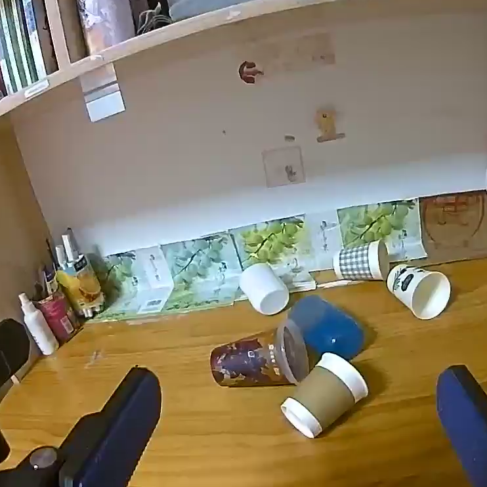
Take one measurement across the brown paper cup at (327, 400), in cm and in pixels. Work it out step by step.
Physical span ≈ 6.2 cm
Edge pixels: (303, 379), (345, 415)
Apparent span = √((345 - 303)² + (415 - 379)²) = 55 px
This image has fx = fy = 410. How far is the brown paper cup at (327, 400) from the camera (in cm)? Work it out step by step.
Distance = focal length × physical span / apparent span = 410 × 6.2 / 55 = 46.2 cm
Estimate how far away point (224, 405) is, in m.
0.507
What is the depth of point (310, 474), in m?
0.390
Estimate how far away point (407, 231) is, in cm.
76.4
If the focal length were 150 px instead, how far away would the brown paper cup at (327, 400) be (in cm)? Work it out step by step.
Distance = focal length × physical span / apparent span = 150 × 6.2 / 55 = 16.9 cm
